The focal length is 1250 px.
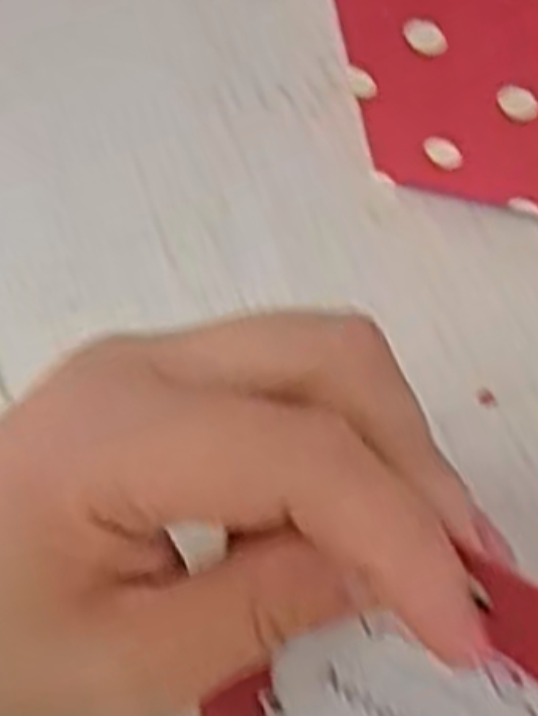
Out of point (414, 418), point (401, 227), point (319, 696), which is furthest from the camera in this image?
point (401, 227)

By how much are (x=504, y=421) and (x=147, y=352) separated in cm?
15.4

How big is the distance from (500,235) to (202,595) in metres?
0.195

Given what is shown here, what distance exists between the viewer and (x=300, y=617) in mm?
209

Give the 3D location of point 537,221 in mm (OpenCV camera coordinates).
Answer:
(79, -40, 366)

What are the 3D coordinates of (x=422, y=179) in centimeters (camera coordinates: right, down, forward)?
(4.7, -5.5, 37.8)

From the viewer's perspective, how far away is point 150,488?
0.195 m

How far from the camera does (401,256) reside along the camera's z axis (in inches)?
15.11

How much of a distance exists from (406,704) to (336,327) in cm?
7.1

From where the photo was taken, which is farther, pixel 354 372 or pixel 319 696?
pixel 319 696

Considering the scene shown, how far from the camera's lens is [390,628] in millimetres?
220

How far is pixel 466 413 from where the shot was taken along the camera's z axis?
1.128ft

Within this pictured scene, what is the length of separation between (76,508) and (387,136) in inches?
7.86

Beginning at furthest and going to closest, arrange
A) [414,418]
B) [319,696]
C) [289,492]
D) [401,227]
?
[401,227] > [319,696] > [414,418] > [289,492]

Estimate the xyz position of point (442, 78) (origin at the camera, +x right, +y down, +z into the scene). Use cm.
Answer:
(4.7, -7.6, 33.6)

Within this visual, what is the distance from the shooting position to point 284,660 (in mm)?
240

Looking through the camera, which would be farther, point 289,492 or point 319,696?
point 319,696

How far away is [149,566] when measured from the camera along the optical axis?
212mm

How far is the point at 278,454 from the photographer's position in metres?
0.190

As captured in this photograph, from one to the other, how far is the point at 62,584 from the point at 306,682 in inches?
2.35

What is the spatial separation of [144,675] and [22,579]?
1.02 inches

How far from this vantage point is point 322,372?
205 millimetres
